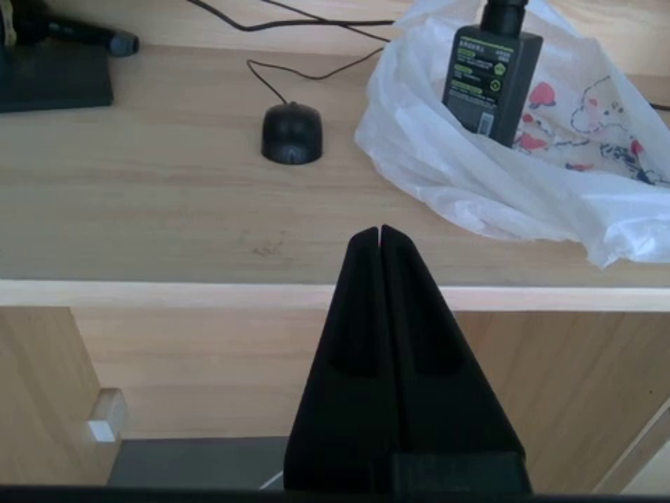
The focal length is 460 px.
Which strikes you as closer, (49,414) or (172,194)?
(172,194)

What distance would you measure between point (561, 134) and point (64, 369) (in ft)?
2.767

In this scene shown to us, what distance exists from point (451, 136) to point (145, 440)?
104.2 centimetres

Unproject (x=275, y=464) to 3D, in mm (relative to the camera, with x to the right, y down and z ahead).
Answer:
(-139, 486, 1018)

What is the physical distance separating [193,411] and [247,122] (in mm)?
811

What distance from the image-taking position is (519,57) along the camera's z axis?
1.074ft

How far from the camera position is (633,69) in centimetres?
64.9

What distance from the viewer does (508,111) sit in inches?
13.80

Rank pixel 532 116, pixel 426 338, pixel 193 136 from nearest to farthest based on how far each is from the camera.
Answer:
pixel 426 338 → pixel 193 136 → pixel 532 116

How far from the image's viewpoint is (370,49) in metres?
0.600

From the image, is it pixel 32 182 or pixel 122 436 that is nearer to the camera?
pixel 32 182

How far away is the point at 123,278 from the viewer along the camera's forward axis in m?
0.237

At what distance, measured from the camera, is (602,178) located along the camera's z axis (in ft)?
0.737

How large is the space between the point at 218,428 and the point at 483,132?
957mm

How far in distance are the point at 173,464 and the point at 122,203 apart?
2.962ft

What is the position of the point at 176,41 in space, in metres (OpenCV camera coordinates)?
(-0.201, -0.264, 0.571)

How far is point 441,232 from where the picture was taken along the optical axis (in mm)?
288

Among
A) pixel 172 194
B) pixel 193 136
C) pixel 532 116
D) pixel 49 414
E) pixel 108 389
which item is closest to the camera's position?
pixel 172 194

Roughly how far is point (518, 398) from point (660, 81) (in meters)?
0.494

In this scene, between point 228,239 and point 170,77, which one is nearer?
point 228,239

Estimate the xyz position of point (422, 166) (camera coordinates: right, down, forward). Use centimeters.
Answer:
(5.8, -5.7, 30.5)

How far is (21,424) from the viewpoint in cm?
66.9

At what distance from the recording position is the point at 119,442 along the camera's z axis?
102.6 centimetres
